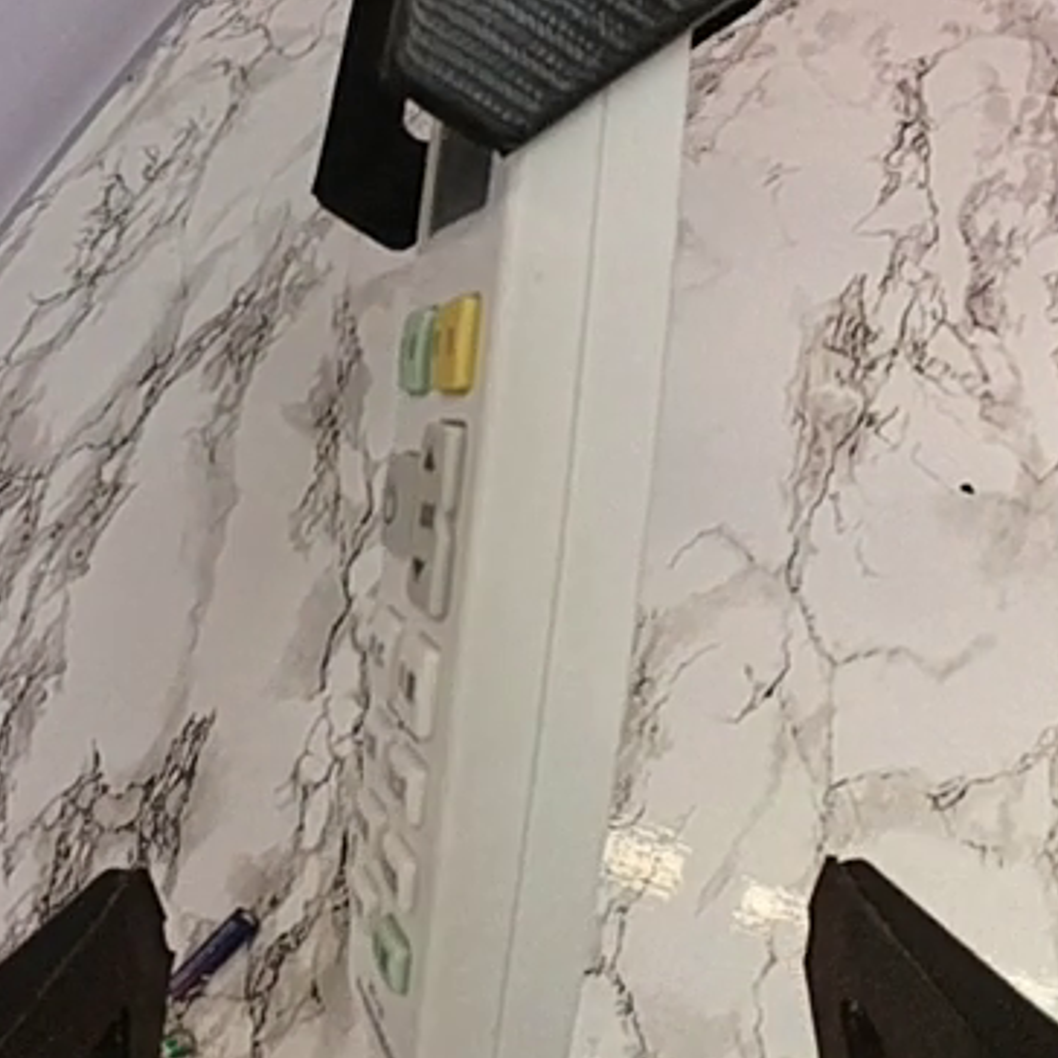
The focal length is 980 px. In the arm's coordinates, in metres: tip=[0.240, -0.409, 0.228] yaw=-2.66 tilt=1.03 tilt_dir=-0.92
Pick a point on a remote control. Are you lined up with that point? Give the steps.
Remote control: at (530, 658)
Where the gripper would land if lowered straight down: (485, 925)
Error right in the image: about 0.010 m
Error up in the image: about 0.023 m
Image right, in the arm's axes = (cos(yaw), sin(yaw)) = (cos(-2.66), sin(-2.66)) = (-0.886, -0.463)
Image up, in the arm's axes = (-sin(yaw), cos(yaw)) = (0.463, -0.886)
Move = error right * image right + error up * image up = 0.010 * (-0.886, -0.463) + 0.023 * (0.463, -0.886) = (0.002, -0.025) m
New position = tip + move = (0.240, -0.409) + (0.002, -0.025) = (0.242, -0.434) m
Distance to move = sqrt(0.002^2 + (-0.025)^2) = 0.025 m
Lined up (within 0.02 m)? 0.025 >= 0.02, so no
